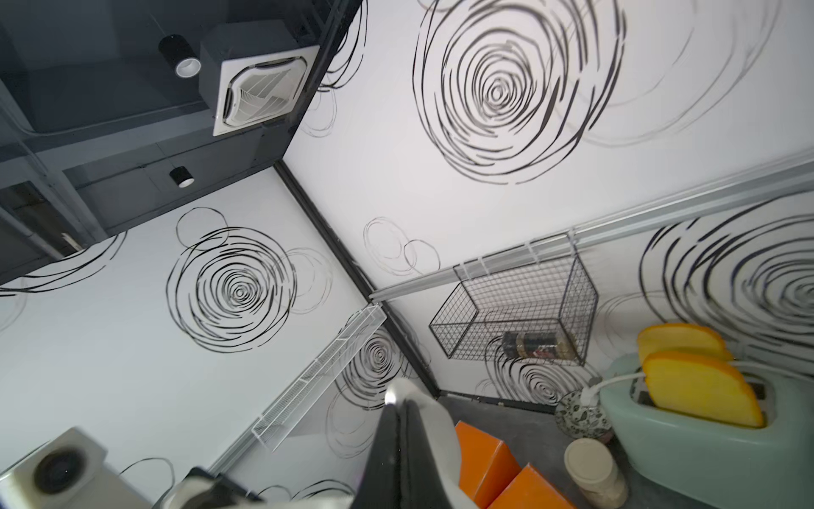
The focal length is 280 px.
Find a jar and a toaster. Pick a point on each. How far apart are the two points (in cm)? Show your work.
Jar: pixel (592, 467), depth ≈ 50.3 cm
Toaster: pixel (736, 467), depth ≈ 37.1 cm
Difference in the image plane ≈ 13.5 cm
Depth difference = 50.3 - 37.1 = 13.2 cm
Total distance = √(difference in the image plane² + depth difference²) = √(13.5² + 13.2²) = 18.9 cm
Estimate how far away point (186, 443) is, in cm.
65.3
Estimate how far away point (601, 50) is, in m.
0.364
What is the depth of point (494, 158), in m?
0.520
